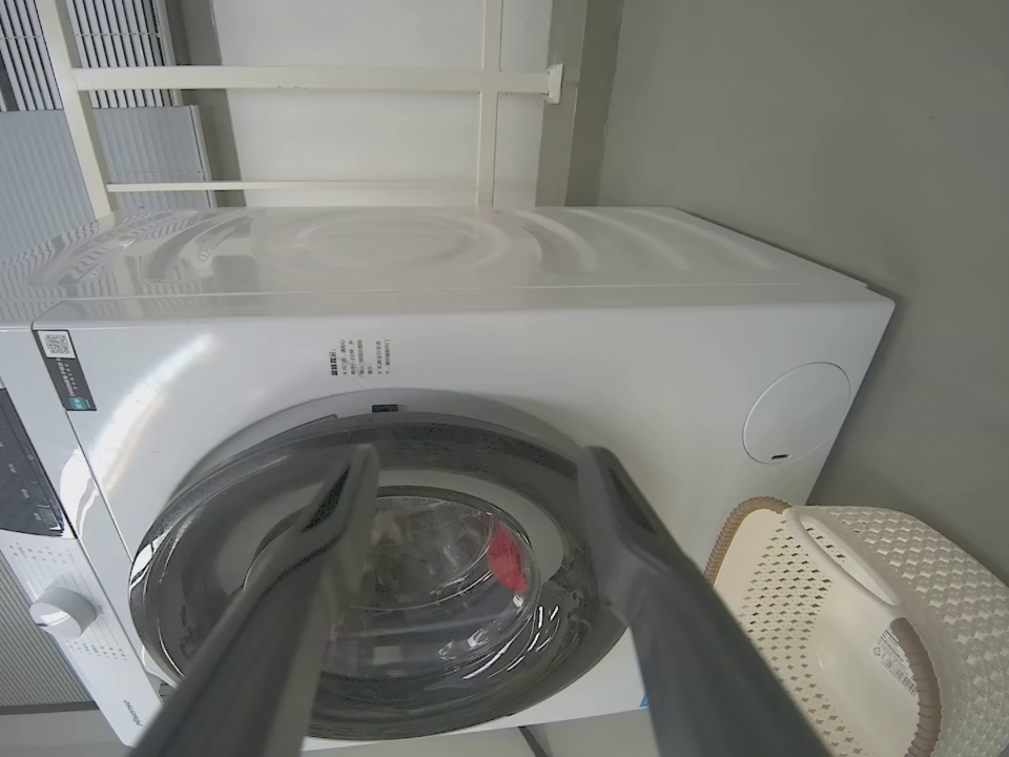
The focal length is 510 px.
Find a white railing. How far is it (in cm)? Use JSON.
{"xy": [485, 80], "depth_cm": 97.9}
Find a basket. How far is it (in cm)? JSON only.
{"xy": [905, 608], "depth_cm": 30.7}
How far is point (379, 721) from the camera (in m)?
0.56
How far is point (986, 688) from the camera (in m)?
0.27
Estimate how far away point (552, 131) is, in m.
1.05
